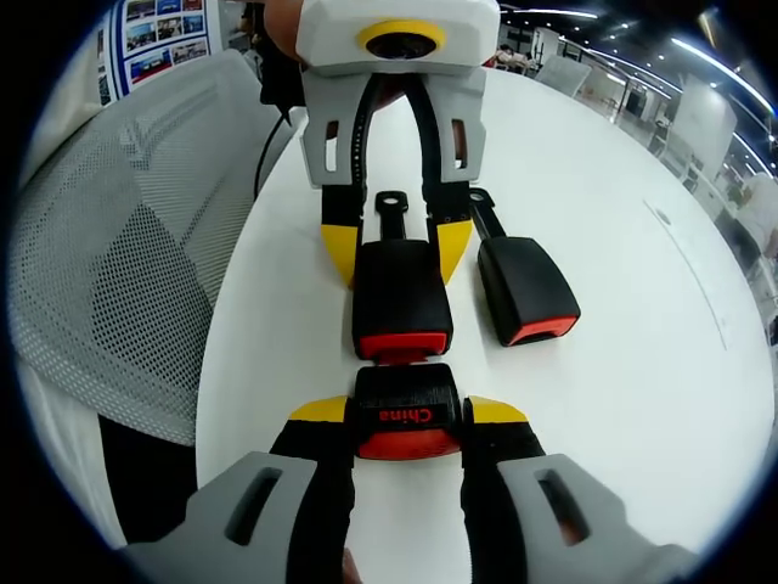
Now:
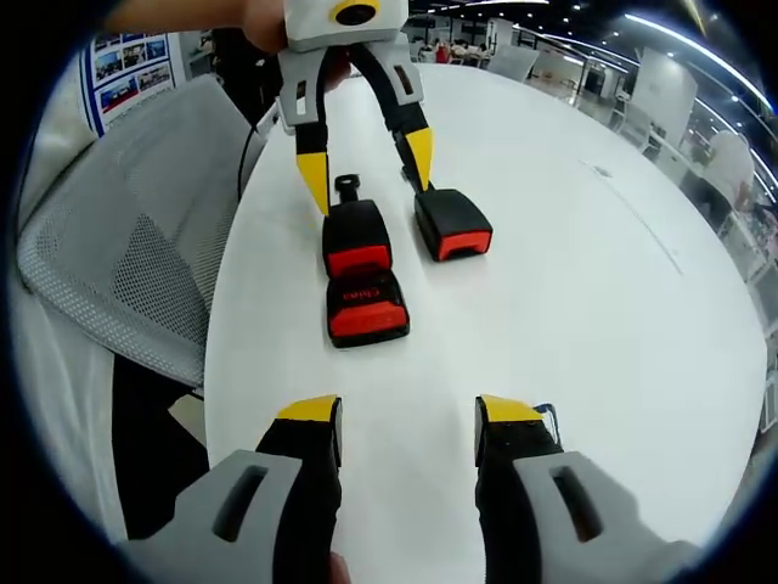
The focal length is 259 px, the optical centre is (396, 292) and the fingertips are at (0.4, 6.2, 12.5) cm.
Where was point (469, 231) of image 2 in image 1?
[555, 317]
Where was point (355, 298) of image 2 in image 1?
[397, 420]
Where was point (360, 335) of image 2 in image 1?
[398, 460]
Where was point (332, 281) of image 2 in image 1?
[364, 368]
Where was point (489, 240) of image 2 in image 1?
[572, 324]
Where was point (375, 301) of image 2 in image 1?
[424, 427]
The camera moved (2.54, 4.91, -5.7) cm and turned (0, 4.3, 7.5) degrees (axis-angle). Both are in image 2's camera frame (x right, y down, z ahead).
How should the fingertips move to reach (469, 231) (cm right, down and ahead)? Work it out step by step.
Same point in image 1: (555, 317)
Lens distortion: large, but it has little effect on this depth
With the camera's turn undone = (555, 317) rotated by (0, -4.3, -7.5) degrees = (531, 297)
Disparity in y = 297 - 231 = 66 px
Pixels from centre = 297 - 292 = 5 px
Depth = (focal length * move down - pixels from centre * move ahead) / disparity = (259 * 4.91 - 5 * (-5.7)) / 66 = (1271.69 - (-28.5)) / 66 = 1300.19 / 66 = 19.7 cm
Right of the camera ~ 5.9 cm
Down from the camera ~ -4.8 cm
From the fingertips = (right, down, depth) - fingertips = (5.9, -4.8, 19.7) - (0.4, 6.2, 12.5) = (5.5, -11.0, 7.2) cm
Between the fingers? no
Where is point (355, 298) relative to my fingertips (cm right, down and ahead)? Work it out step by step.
Same point in image 1: (397, 420)
Lens distortion: small
With the camera's turn undone = (397, 420) rotated by (0, -4.3, -7.5) degrees = (394, 420)
Disparity in y = 420 - 298 = 122 px
Pixels from centre = 420 - 292 = 128 px
Depth = (focal length * move down - pixels from centre * move ahead) / disparity = (259 * 4.91 - 128 * (-5.7)) / 122 = (1271.69 - (-729.6)) / 122 = 2001.29 / 122 = 16.4 cm
Right of the camera = (x - centre x) * depth / focal length = (355 - 396) * 16.4 / 259 = -2.6 cm
Down from the camera = (y - centre y) * depth / focal length = (298 - 292) * 16.4 / 259 = 0.4 cm
From the fingertips = (right, down, depth) - fingertips = (-2.6, 0.4, 16.4) - (0.4, 6.2, 12.5) = (-3.0, -5.8, 3.9) cm
Between the fingers? no
